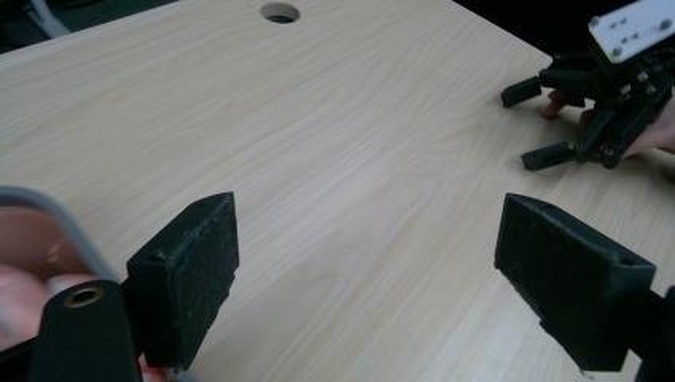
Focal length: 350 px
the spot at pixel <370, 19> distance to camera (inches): 18.1
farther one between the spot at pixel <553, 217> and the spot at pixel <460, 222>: spot at pixel <460, 222>
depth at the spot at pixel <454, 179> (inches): 12.9
